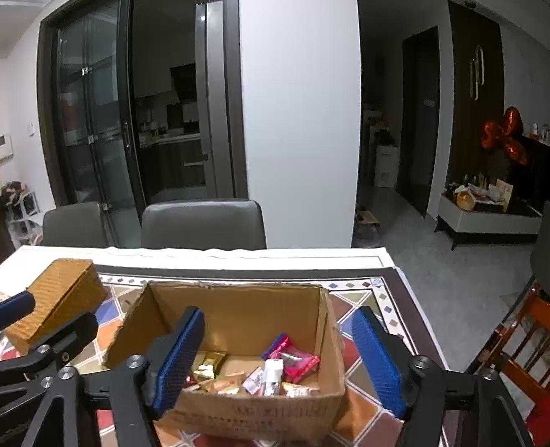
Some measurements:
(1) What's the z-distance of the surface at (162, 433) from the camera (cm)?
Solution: Its depth is about 23.6cm.
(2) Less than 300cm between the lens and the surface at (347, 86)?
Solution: Yes.
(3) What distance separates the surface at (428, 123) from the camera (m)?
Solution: About 2.293m from the camera.
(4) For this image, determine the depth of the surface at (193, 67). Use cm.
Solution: Close to 285.9cm.
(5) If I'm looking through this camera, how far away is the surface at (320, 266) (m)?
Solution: Close to 0.586m.
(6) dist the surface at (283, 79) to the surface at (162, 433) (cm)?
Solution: Just about 133.8cm.
